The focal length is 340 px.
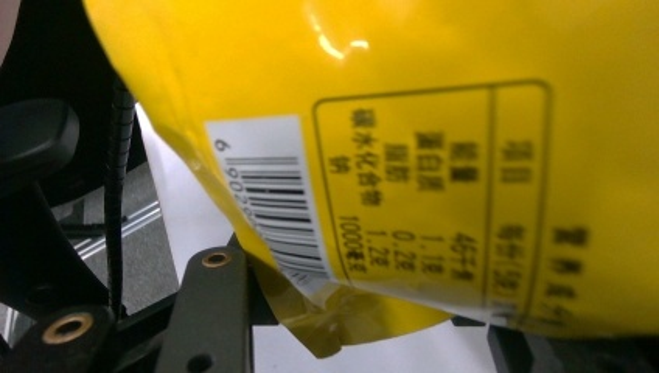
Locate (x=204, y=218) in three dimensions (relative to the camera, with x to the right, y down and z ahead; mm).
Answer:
(-88, 23, 238)

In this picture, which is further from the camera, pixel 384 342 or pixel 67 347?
pixel 384 342

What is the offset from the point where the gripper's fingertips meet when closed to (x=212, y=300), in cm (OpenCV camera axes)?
(-3.2, 1.7, -4.5)

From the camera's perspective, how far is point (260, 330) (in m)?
0.179

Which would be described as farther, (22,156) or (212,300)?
(22,156)

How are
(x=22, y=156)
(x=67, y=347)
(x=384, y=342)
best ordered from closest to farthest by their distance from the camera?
(x=67, y=347), (x=384, y=342), (x=22, y=156)

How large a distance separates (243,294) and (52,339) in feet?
0.110

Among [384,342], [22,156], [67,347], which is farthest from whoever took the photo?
[22,156]

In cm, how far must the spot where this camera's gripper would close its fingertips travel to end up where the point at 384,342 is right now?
8.6

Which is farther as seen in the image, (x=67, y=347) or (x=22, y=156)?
(x=22, y=156)

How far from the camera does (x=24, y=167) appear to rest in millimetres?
206

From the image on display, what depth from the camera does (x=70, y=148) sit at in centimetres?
22.5

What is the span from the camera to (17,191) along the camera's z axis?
0.747ft

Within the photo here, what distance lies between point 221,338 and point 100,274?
123.8 cm

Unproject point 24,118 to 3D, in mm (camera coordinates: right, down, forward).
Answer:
(-212, -47, 234)

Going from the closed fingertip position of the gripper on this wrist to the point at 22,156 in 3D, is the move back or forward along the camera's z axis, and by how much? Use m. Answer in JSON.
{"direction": "forward", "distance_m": 0.093}

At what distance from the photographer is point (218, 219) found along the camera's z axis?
23.3 centimetres

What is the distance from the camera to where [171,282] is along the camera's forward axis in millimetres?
1039

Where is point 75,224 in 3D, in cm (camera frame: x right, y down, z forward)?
(-89.7, 13.6, 118.6)

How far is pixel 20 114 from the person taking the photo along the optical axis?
9.39 inches

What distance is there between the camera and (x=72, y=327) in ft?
0.211

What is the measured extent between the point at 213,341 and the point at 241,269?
2.0 cm

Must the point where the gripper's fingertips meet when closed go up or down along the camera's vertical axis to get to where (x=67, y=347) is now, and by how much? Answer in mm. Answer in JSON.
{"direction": "down", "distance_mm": 21}

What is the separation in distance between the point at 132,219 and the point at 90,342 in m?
1.333

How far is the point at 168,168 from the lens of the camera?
280 millimetres

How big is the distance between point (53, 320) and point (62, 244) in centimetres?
27.1
